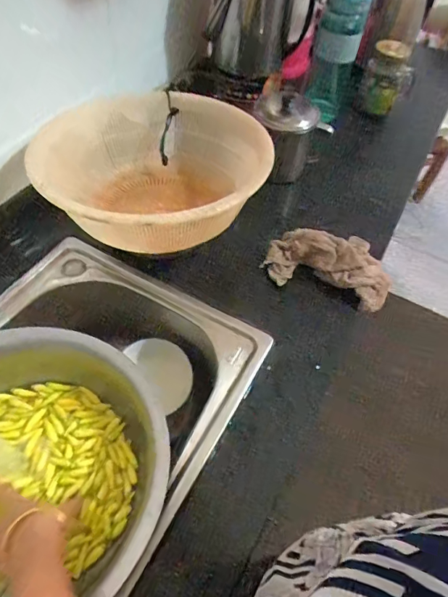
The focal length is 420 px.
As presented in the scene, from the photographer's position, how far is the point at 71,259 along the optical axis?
63.3 centimetres

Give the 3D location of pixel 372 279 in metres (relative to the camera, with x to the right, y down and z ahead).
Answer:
(0.218, -0.028, 0.619)

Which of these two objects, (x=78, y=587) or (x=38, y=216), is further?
(x=38, y=216)

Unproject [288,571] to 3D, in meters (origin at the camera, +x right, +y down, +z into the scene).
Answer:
(0.058, 0.243, 0.377)

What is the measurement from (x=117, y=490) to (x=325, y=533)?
258mm

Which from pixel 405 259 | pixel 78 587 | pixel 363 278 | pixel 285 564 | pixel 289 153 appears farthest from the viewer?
pixel 405 259

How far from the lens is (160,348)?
2.058ft

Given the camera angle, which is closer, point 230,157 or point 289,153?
point 230,157

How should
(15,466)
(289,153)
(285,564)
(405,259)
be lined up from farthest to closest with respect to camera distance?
(405,259) > (289,153) > (15,466) > (285,564)

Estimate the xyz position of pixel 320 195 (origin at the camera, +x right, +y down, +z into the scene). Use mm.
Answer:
(193, -206, 844)

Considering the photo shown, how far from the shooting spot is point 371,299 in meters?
0.621

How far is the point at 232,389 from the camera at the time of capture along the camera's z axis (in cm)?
55.5

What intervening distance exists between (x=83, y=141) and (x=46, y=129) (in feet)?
0.196

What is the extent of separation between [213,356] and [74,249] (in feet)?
0.880

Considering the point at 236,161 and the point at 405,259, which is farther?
the point at 405,259

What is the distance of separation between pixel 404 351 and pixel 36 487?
1148 mm

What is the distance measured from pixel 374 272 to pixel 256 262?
0.571 ft

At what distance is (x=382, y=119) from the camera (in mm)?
977

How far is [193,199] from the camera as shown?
0.646m

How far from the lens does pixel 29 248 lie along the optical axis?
64.0cm

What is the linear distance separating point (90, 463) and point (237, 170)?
44.5 cm

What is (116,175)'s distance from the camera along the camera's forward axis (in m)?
0.644

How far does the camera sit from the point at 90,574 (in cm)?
46.2
